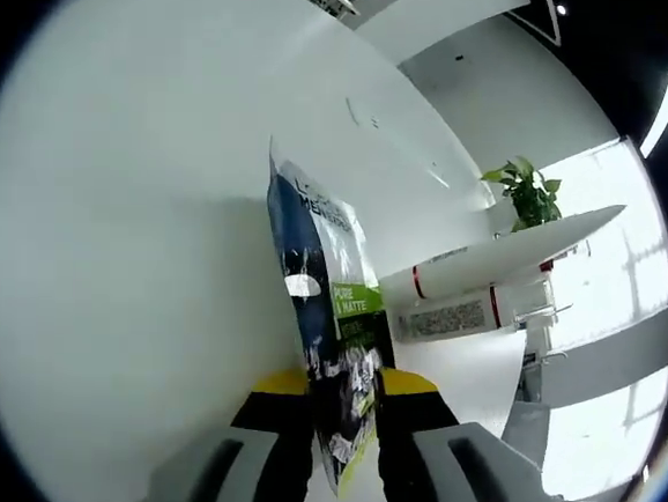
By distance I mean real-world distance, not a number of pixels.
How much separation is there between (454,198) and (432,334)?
1.316 feet

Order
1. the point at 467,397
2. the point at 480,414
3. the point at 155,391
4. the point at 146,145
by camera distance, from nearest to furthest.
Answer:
the point at 155,391 < the point at 146,145 < the point at 467,397 < the point at 480,414

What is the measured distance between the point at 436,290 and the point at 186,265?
137 mm

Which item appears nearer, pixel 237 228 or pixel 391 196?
pixel 237 228

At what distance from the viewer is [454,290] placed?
5.21 inches

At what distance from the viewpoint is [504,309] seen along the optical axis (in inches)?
4.56

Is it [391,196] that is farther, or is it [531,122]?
[531,122]

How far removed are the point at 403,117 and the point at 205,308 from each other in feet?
1.54

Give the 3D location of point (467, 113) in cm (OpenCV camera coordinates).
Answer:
(141.7, -149.0, 204.1)

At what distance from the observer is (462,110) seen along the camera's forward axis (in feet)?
6.80

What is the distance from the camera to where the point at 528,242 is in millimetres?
101

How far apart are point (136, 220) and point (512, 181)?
1.07 m

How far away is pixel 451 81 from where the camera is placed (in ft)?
6.89

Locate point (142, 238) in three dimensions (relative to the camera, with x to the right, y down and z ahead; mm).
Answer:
(-82, -6, 81)

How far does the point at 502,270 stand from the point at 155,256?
0.17 meters

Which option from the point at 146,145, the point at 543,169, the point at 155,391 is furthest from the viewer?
the point at 543,169

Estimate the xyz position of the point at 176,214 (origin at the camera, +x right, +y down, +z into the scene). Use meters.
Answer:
(-0.073, -0.017, 0.095)

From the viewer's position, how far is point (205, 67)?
0.13 m

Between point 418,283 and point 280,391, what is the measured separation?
0.347ft

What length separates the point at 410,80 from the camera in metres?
2.46

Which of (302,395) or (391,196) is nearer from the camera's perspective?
(302,395)

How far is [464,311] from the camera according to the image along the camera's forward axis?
0.425ft

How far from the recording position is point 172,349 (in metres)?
0.08
